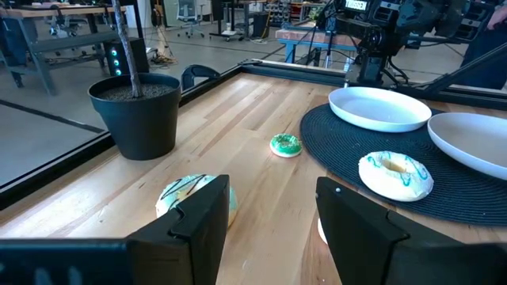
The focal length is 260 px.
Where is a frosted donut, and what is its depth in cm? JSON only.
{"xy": [393, 174], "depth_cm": 30.6}
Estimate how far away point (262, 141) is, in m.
0.432
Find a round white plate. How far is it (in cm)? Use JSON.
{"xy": [381, 110], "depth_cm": 54.8}
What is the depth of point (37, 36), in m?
2.537
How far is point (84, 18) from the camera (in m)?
3.122
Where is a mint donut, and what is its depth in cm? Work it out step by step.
Location: (286, 146)
Endpoints: (270, 145), (301, 145)
Apparent size = 301 − 270 = 31 px
True size ≈ 4.8 cm
Distance = focal length × true size / apparent size = 260 × 4.8 / 31 = 40.3 cm
